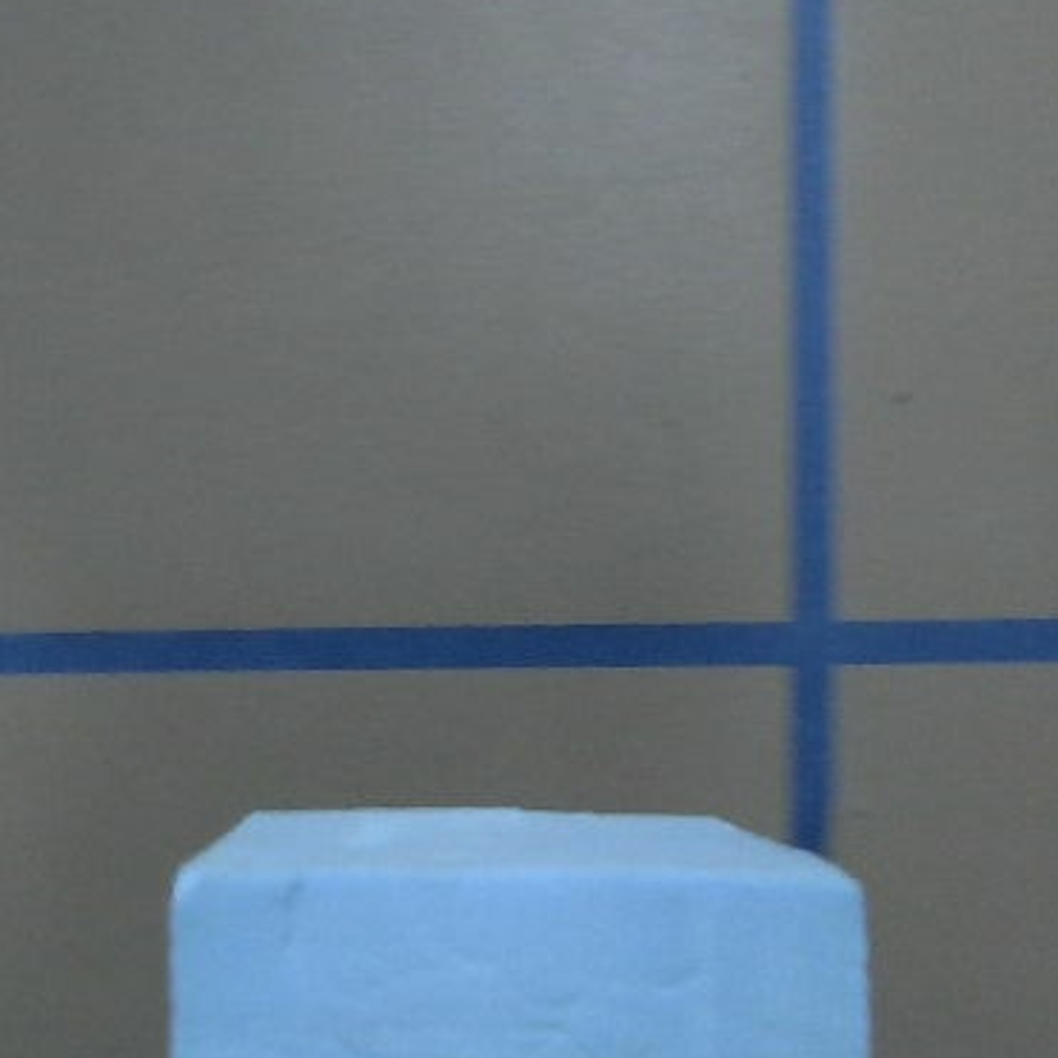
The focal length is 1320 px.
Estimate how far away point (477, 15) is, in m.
0.32
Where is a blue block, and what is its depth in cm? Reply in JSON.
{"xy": [403, 979], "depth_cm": 11.3}
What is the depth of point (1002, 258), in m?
0.31
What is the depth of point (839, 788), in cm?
29.6
